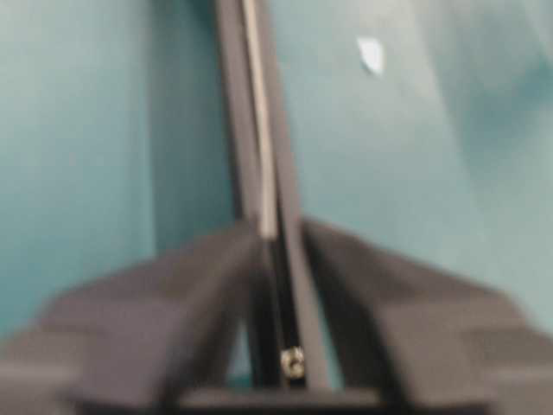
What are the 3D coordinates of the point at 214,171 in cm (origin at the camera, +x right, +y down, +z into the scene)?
(-2.1, -1.3, 21.9)

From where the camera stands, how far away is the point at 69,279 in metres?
0.109

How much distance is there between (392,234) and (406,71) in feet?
0.449

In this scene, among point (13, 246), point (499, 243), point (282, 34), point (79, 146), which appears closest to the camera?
point (13, 246)

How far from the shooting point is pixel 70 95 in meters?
0.220

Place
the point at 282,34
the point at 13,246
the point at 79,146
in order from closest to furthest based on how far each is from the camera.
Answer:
the point at 13,246 < the point at 79,146 < the point at 282,34

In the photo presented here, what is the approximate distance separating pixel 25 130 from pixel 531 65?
0.244 m

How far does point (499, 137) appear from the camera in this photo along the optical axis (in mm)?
258

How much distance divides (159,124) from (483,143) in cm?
14.7

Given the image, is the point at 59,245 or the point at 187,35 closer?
the point at 59,245

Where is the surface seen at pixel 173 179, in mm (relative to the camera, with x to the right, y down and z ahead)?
(-37, -10, 215)

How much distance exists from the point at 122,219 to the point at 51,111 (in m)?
0.053

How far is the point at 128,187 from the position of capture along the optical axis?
8.26 inches

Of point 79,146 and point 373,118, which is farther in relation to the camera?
point 373,118

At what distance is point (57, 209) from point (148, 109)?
0.055m

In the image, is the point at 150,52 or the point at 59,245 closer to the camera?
the point at 59,245

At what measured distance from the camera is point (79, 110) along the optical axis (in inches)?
8.59

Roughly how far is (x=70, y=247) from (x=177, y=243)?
0.124 feet

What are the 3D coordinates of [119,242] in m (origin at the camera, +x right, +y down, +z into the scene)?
(-0.037, 0.010, 0.136)

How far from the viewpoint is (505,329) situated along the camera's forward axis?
0.299ft

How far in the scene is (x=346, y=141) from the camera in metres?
0.239

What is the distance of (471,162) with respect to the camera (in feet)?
0.816

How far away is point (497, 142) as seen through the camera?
25.6 centimetres
